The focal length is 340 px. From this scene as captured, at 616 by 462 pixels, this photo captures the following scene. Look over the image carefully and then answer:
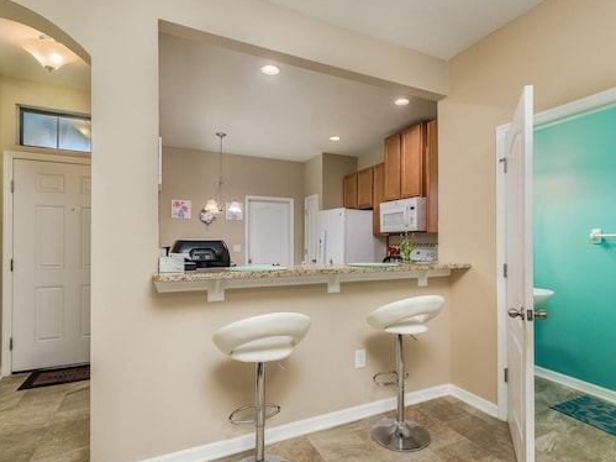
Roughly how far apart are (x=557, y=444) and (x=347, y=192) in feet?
13.1

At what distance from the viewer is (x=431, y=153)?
3.46 meters

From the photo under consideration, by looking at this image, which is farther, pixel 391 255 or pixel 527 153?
pixel 391 255

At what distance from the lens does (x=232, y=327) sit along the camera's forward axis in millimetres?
1585

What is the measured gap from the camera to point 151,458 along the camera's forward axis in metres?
1.83

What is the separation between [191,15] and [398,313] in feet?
6.62

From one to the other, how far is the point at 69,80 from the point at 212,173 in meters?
2.23

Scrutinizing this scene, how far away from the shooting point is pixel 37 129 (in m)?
3.52

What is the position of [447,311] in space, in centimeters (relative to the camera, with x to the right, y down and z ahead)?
(113, 66, 269)

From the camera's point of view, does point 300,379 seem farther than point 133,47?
Yes

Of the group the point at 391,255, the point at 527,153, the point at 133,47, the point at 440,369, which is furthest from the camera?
the point at 391,255

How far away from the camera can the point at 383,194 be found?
442 cm

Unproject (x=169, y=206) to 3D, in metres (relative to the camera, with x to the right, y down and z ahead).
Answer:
(-1.99, -0.34, 5.15)

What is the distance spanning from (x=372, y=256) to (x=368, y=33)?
2926mm

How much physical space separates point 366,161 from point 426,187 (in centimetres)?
207

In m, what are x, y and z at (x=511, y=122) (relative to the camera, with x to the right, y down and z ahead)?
(1.33, -0.70, 2.17)

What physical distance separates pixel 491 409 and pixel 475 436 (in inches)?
14.1

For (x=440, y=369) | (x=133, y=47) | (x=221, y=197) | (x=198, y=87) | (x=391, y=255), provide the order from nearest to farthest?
(x=133, y=47) → (x=440, y=369) → (x=198, y=87) → (x=391, y=255) → (x=221, y=197)

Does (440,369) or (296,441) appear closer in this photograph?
(296,441)

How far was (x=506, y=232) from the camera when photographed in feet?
7.36

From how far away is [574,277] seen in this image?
9.21ft

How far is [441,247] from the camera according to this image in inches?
111

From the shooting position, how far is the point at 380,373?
2.25m
